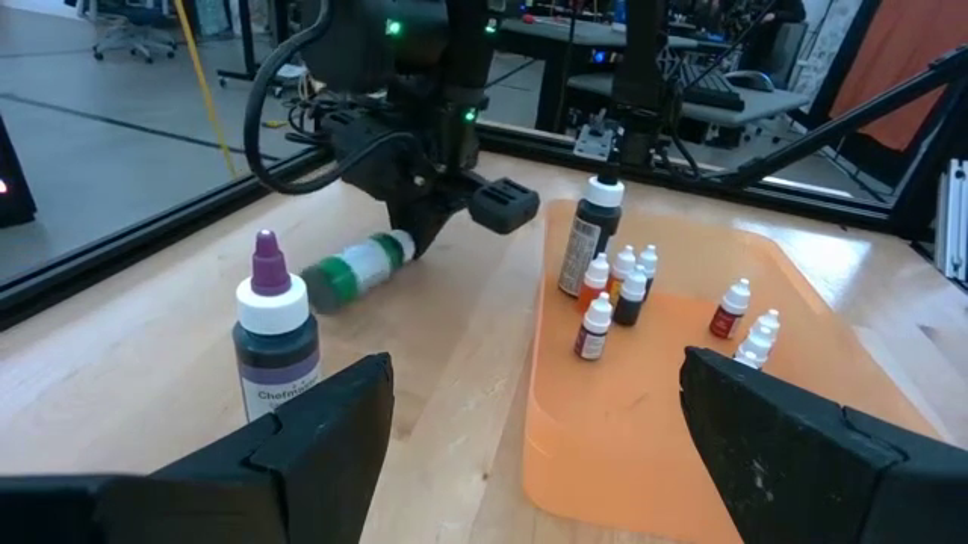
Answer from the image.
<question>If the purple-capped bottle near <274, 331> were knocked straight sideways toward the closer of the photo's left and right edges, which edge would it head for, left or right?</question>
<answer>Left.</answer>
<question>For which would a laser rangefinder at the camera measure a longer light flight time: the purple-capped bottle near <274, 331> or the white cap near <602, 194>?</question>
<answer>The white cap.</answer>
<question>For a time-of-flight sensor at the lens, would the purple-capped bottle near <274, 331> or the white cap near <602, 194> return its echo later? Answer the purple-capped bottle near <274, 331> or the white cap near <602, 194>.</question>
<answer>The white cap.</answer>
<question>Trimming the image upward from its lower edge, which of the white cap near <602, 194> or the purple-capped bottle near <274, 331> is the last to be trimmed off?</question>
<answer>The white cap.</answer>
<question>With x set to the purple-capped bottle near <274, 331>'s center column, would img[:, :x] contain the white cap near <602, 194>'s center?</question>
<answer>No.</answer>
